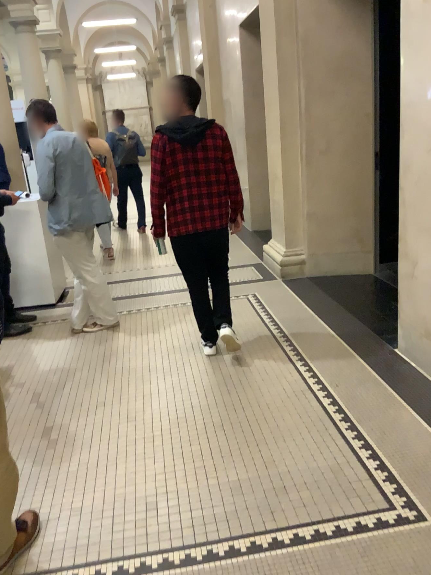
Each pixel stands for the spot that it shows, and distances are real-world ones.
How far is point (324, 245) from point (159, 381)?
2.42 meters

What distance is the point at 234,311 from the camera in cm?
437

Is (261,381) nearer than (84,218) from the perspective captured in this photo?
Yes

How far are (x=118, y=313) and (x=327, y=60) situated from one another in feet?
9.26

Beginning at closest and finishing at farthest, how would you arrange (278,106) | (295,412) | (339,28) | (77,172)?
(295,412), (77,172), (339,28), (278,106)

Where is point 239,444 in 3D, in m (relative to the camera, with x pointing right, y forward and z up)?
(0.12, 2.50, -0.75)

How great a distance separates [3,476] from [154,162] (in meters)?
1.96

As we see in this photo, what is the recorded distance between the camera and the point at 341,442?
245cm

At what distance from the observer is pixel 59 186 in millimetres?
3685

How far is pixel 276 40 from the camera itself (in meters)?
4.55

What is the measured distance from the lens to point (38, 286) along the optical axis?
4.73 meters

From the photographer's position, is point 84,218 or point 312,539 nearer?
point 312,539

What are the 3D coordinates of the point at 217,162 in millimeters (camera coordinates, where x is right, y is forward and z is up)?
(15, 3109, 752)

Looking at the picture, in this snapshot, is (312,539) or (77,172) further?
(77,172)

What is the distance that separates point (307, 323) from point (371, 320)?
46 centimetres

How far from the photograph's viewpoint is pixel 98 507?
2163 millimetres

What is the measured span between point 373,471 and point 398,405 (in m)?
0.57

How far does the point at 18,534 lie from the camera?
2000mm

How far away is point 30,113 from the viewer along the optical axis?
12.3 ft

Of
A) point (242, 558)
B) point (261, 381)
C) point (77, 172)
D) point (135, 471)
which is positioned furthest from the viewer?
point (77, 172)

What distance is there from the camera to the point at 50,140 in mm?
3694

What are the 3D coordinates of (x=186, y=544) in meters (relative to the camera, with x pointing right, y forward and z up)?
(-0.11, 1.94, -0.95)

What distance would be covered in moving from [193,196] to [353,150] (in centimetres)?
218
